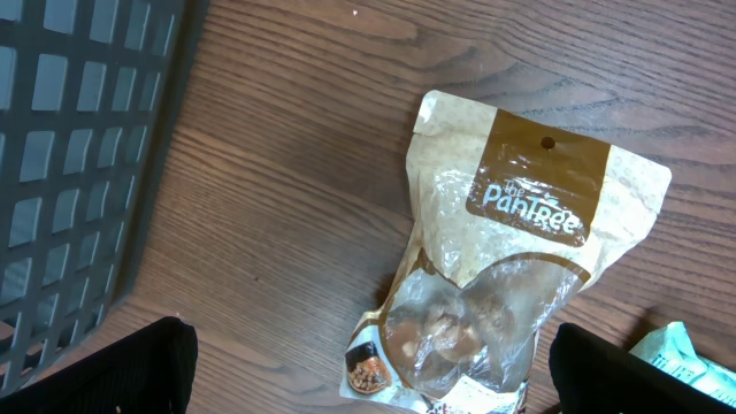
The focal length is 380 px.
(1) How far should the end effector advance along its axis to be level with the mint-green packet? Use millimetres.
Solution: 94
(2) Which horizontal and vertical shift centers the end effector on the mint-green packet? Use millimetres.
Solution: 180 to the right, 105 down
